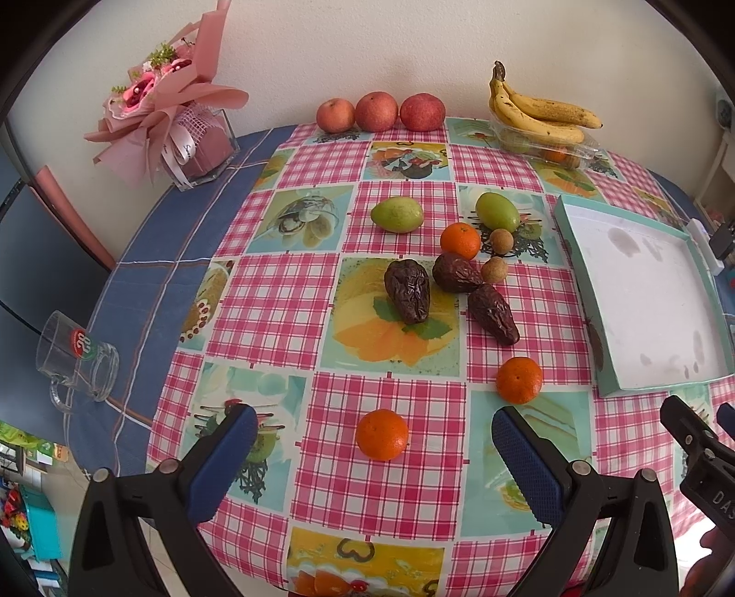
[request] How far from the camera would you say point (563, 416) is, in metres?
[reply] Around 0.182 metres
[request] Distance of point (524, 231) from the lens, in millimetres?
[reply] Around 270 millimetres
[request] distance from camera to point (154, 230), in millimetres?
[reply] Around 370 millimetres
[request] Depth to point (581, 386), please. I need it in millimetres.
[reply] Around 190 millimetres
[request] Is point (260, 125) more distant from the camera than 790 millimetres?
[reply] Nope
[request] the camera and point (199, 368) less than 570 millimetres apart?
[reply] Yep
